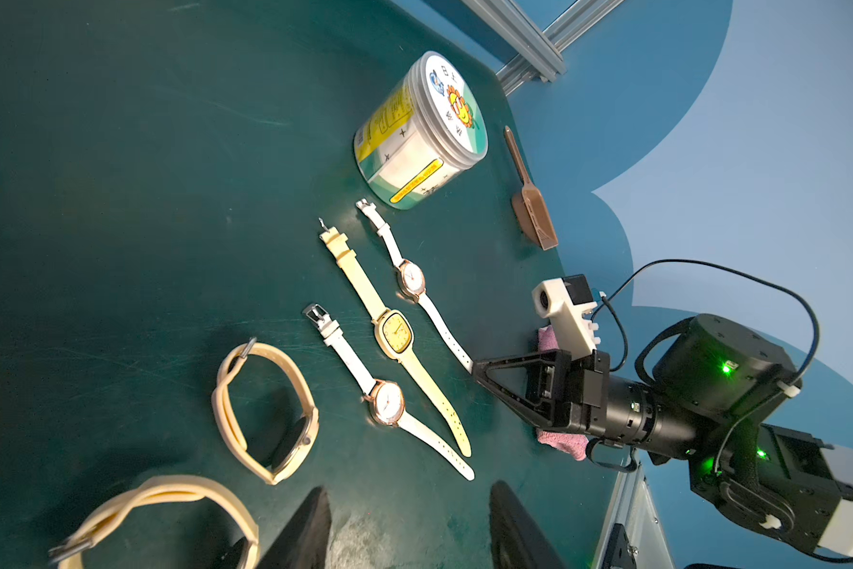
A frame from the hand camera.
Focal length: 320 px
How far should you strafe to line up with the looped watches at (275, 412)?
Lining my fingers up with the looped watches at (275, 412) takes a sideways move of 79 millimeters left.
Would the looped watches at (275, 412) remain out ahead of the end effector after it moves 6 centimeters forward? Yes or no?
yes
